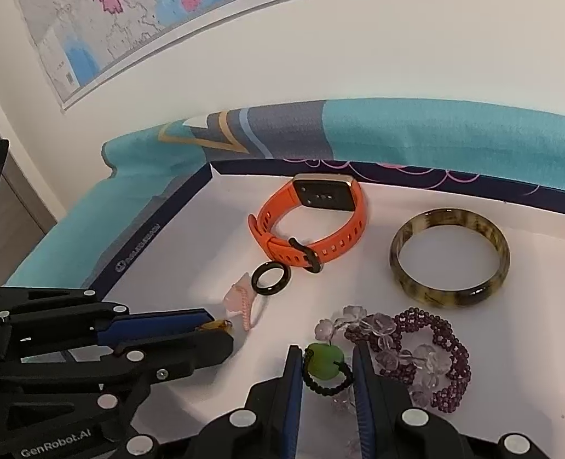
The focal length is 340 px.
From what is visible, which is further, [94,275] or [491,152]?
[94,275]

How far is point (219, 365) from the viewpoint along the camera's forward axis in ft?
0.517

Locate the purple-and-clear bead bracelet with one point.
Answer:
[405,361]

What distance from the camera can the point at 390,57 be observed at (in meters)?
0.213

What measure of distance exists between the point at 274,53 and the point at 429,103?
138mm

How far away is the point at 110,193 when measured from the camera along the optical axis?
422 mm

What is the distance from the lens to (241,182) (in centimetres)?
26.4

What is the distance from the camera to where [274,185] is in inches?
9.56

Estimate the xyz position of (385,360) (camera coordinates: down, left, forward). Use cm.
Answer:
(5.0, -4.0, 11.8)

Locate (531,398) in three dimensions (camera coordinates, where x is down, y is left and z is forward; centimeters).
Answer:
(6.3, -9.5, 9.1)

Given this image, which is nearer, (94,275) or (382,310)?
(382,310)

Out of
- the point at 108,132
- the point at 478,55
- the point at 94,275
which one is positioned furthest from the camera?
the point at 108,132

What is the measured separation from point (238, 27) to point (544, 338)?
0.317m

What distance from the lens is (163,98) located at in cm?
38.7

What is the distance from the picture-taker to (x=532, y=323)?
112 millimetres

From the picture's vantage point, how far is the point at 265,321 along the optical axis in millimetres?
168

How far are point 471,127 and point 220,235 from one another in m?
0.188

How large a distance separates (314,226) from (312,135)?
100 millimetres
